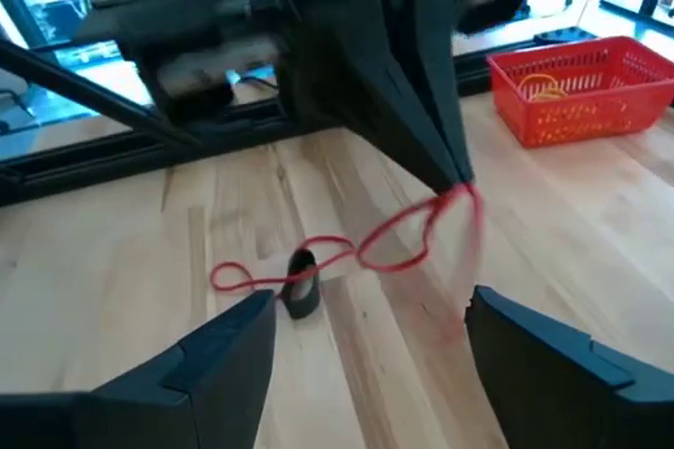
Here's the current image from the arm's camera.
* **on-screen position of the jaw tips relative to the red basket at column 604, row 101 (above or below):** Below
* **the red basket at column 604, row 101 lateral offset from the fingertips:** 0.233m right
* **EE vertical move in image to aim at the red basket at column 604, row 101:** Up
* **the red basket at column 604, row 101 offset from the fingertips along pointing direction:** 0.303m
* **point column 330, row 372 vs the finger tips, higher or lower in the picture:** Lower
